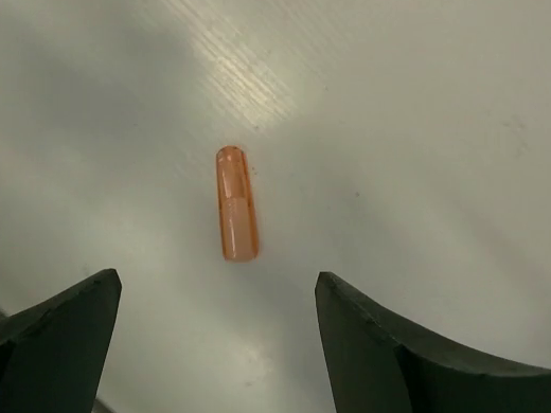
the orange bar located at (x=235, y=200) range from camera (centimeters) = 30.4
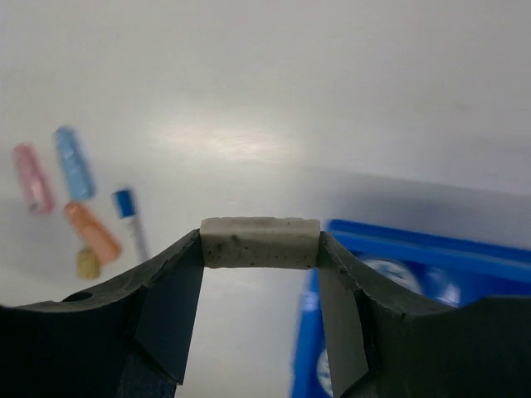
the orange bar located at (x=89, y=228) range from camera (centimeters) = 37.8
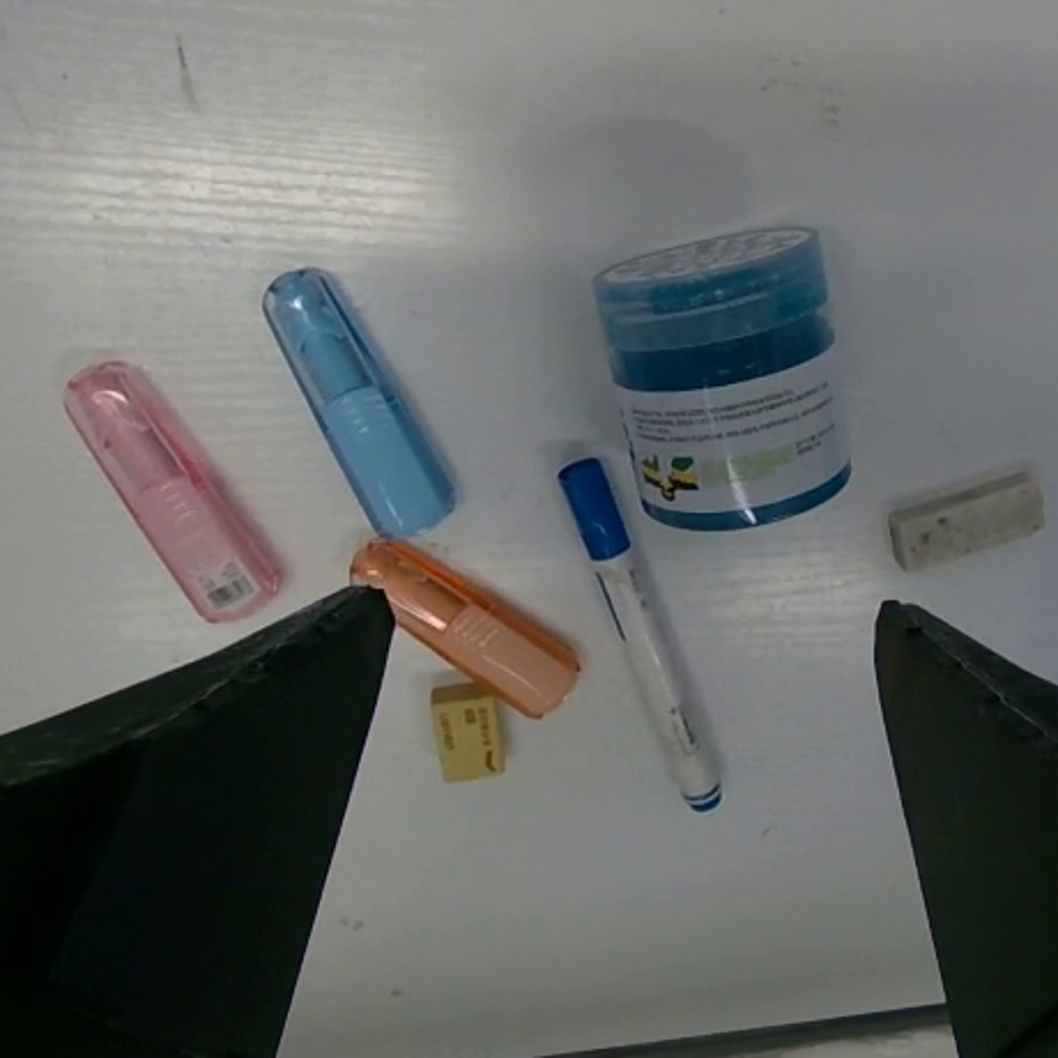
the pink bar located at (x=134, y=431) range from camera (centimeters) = 26.3
